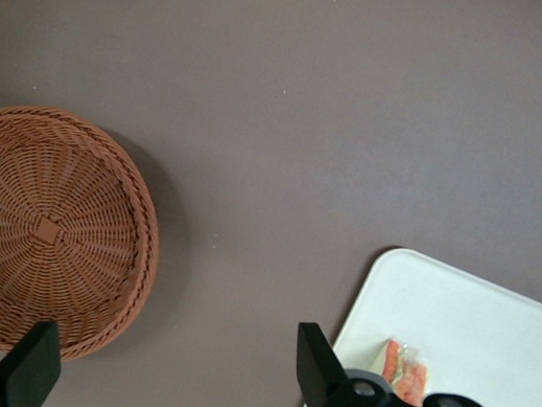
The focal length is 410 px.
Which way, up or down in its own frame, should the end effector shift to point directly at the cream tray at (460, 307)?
Down.
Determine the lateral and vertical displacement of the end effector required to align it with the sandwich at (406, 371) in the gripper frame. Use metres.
Right: 0.225m and down: 0.180m.
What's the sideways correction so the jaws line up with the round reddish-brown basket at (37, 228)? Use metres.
Left: 0.200m.
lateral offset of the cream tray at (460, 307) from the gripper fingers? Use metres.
Right: 0.296m.
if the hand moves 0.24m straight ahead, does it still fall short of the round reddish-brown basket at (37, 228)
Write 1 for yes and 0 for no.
1
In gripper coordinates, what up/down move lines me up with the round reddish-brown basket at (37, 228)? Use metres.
Down: 0.041m.
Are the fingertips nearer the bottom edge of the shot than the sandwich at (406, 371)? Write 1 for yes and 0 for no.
0.
